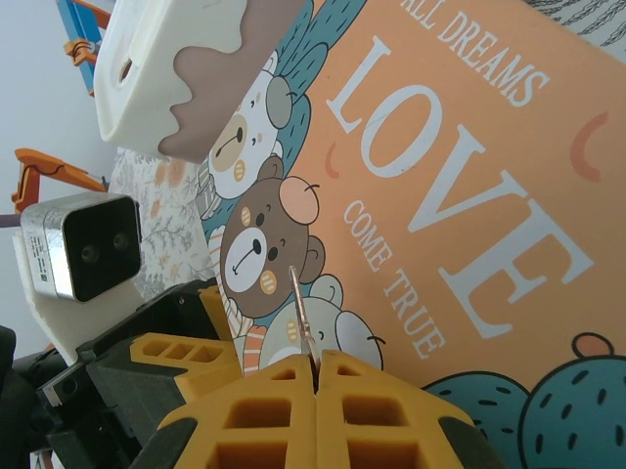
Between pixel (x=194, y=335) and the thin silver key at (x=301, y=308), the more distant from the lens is pixel (x=194, y=335).
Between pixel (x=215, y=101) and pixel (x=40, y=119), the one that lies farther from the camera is pixel (x=40, y=119).
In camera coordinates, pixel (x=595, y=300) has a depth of 64 mm.
